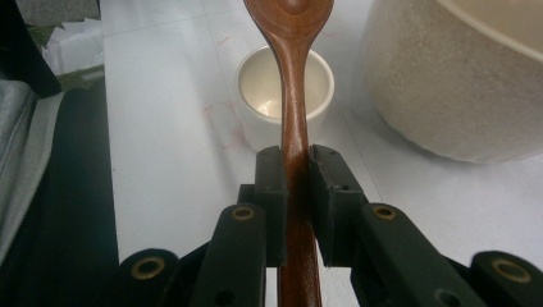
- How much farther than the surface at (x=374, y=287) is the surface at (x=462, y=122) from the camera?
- 10.0 centimeters
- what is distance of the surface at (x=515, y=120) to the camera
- 14.9 centimeters
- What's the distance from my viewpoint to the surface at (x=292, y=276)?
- 8.6 centimeters
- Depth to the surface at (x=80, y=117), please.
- 32.6 centimeters
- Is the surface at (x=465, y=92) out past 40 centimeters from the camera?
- no
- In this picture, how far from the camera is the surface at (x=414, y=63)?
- 16.3 centimeters
